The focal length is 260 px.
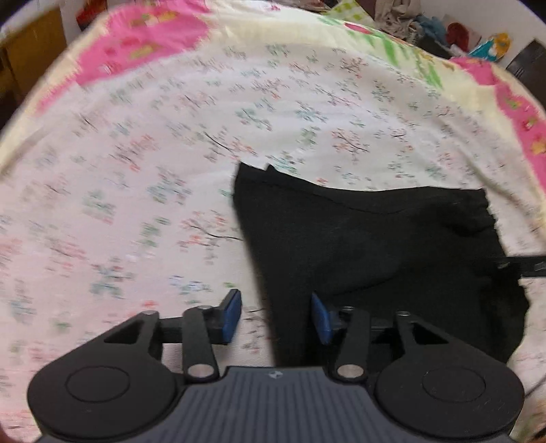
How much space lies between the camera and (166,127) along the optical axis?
0.287 m

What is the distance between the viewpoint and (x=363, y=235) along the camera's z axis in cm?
21.3

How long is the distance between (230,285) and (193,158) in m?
0.152

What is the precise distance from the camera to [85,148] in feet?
0.830

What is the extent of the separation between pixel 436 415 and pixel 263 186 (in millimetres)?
228

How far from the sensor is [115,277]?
196mm

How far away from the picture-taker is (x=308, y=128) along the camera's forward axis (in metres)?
0.323

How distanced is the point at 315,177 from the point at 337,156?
2.03 inches

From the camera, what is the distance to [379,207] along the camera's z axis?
0.771 feet

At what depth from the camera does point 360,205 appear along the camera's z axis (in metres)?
0.235

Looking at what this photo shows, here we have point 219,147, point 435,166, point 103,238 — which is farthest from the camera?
point 435,166

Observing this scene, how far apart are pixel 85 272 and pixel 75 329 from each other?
0.056 meters

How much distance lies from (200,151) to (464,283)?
0.316 metres

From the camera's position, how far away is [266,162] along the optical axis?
28.3 centimetres

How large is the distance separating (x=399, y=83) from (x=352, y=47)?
0.138 meters

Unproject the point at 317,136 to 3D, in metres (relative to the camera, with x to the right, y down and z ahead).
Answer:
(0.052, -0.129, 0.319)

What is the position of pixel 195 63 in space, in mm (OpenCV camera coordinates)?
(-148, -307, 367)

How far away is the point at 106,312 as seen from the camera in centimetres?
18.0

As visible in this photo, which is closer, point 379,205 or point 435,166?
point 379,205

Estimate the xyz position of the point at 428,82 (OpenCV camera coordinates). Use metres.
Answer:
(0.440, -0.442, 0.550)

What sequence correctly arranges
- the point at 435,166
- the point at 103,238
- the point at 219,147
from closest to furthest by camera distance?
the point at 103,238 < the point at 219,147 < the point at 435,166

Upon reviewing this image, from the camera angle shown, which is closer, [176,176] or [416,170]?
[176,176]

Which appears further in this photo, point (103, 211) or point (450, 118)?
point (450, 118)
